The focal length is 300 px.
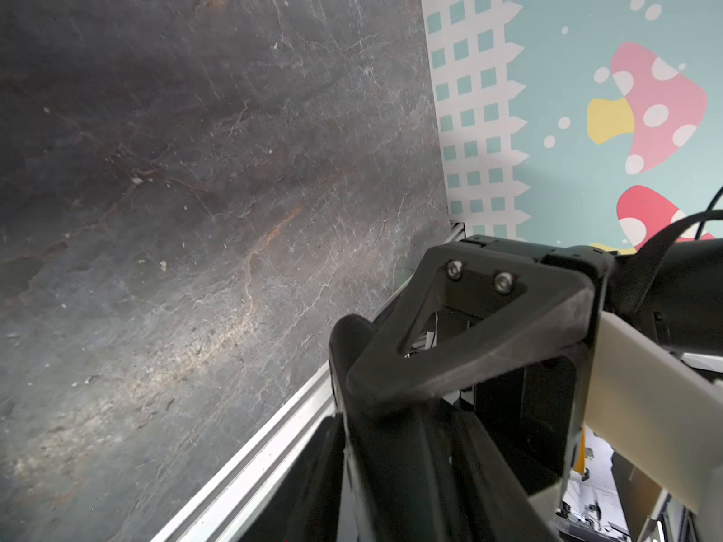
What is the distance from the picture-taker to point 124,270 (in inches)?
8.30

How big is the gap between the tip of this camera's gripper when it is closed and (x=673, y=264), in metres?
0.165

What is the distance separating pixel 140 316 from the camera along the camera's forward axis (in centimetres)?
21.8

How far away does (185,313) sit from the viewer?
9.39 inches

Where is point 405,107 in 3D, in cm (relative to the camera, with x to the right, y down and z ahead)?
(7.4, -25.2, 48.5)

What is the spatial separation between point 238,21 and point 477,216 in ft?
1.876

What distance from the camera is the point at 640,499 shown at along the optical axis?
0.537m

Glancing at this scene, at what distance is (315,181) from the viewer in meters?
0.335

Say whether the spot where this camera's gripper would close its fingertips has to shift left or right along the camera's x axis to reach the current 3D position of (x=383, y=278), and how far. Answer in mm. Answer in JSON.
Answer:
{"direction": "right", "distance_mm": 25}

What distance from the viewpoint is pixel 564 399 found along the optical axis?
0.109 meters

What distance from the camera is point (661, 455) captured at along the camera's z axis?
0.093m

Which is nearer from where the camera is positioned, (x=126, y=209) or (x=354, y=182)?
(x=126, y=209)

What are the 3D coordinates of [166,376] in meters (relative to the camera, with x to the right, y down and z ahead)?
(-0.135, 0.069, 0.231)

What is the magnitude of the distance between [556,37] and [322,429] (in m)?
0.676

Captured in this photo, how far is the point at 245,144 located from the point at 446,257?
0.728 feet

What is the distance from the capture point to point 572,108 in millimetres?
506

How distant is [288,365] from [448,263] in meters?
0.236

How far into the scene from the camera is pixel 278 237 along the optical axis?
11.77 inches

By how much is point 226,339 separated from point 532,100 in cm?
62.5

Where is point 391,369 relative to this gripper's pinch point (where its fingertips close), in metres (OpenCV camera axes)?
(-0.002, -0.022, -0.010)

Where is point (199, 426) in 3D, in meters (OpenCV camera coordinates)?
(-0.121, 0.111, 0.249)

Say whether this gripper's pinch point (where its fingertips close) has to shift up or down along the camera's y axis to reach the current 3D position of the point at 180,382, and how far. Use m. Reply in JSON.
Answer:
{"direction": "down", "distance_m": 0.028}

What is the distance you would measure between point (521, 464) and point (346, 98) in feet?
1.245

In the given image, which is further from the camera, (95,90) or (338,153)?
(338,153)

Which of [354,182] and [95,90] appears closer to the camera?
[95,90]

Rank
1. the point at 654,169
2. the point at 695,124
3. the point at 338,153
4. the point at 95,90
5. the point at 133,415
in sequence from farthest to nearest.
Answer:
1. the point at 654,169
2. the point at 695,124
3. the point at 338,153
4. the point at 133,415
5. the point at 95,90

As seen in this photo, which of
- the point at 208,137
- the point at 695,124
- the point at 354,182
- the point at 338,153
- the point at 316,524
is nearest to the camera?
the point at 316,524
